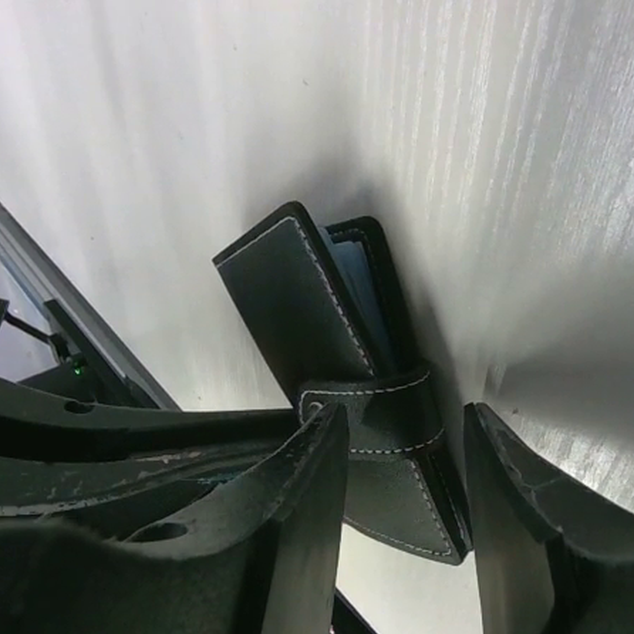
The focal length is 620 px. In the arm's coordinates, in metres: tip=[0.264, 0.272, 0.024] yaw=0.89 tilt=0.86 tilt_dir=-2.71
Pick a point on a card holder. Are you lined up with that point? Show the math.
Card holder: pixel (310, 280)
Spot straight below the gripper: (423, 401)
Offset right in the picture ≈ -0.033 m
Offset up in the picture ≈ 0.025 m
Picture right, in the arm's axes = (cos(yaw), sin(yaw)) = (cos(0.89), sin(0.89)) = (0.629, 0.777)
Picture up, in the arm's axes = (-sin(yaw), cos(yaw)) = (-0.777, 0.629)
Move = offset right × picture right + offset up × picture up = -0.033 × (0.629, 0.777) + 0.025 × (-0.777, 0.629) = (-0.040, -0.010) m
Target = tip + move = (0.264, 0.272) + (-0.040, -0.010) = (0.224, 0.262) m
Distance to move = √((-0.040)² + (-0.010)²) = 0.041 m
Lined up (within 0.02 m)? 0.041 ≥ 0.02, so no
